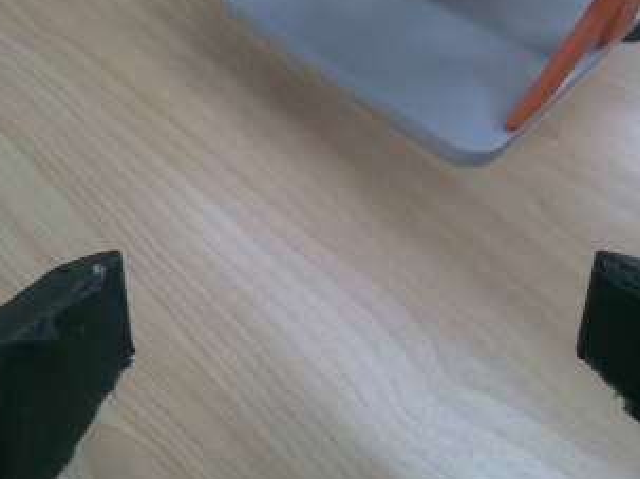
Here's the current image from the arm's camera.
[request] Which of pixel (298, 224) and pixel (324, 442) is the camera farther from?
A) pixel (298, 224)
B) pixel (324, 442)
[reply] A
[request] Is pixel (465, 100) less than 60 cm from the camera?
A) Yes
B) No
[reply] A
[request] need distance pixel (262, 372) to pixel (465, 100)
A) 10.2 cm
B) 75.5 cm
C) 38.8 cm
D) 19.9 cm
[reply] D
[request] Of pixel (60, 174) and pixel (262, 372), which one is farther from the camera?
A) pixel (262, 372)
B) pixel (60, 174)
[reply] B
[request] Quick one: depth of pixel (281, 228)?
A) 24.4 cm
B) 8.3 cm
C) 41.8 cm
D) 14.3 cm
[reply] A
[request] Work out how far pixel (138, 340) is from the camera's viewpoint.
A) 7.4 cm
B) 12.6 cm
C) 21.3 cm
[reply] C
